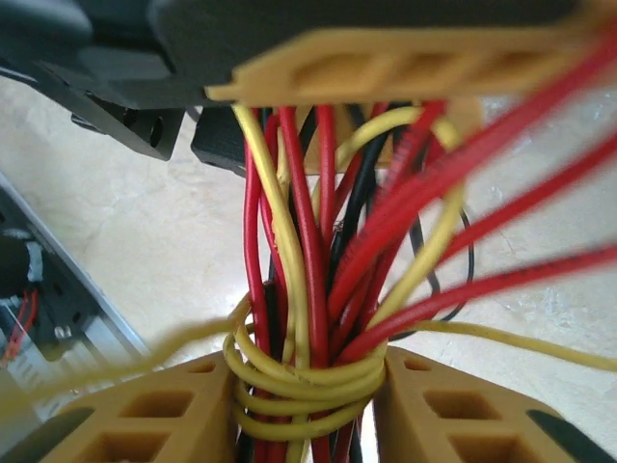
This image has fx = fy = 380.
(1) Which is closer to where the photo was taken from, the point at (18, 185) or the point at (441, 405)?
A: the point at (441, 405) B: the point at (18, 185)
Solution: A
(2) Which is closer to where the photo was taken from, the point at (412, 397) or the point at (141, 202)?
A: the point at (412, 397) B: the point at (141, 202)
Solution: A
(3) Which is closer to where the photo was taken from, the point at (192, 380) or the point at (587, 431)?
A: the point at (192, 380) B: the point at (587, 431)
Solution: A
